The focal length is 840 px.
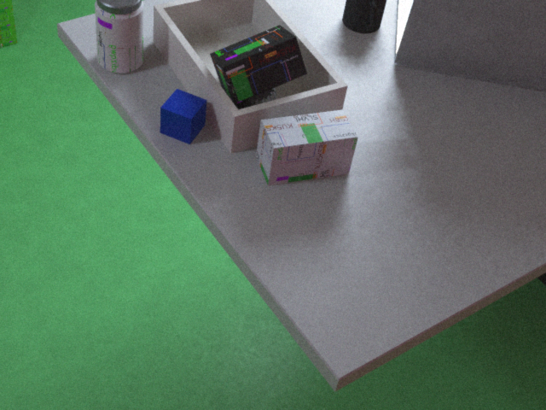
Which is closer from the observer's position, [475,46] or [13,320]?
[475,46]

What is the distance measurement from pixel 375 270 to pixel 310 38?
1.744 ft

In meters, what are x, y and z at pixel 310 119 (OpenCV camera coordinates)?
(0.057, -0.128, 1.258)

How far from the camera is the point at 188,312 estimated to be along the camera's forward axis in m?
2.135

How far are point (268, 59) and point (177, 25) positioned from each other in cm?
24.6

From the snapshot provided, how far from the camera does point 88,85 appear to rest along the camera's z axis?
2.682m

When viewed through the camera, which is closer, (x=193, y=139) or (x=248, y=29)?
(x=193, y=139)

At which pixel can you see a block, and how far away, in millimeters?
(182,116), 1268 millimeters

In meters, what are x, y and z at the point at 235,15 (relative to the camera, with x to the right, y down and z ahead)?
(-0.066, -0.337, 1.503)

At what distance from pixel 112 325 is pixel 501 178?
111.9cm

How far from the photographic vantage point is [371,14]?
148.9 cm

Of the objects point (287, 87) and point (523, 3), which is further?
point (287, 87)

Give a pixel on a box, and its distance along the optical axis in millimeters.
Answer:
[305, 147], 1224 millimeters

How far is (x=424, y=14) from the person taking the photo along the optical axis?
1.381m

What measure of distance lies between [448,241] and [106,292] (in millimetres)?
1157

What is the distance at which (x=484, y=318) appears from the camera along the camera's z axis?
2.229 metres

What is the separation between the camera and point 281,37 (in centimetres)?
130.0

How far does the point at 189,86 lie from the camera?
137.3cm

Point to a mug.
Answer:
(363, 15)

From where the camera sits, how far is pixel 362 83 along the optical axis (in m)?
1.455

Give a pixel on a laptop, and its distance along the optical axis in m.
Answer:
(474, 39), 1.413 m
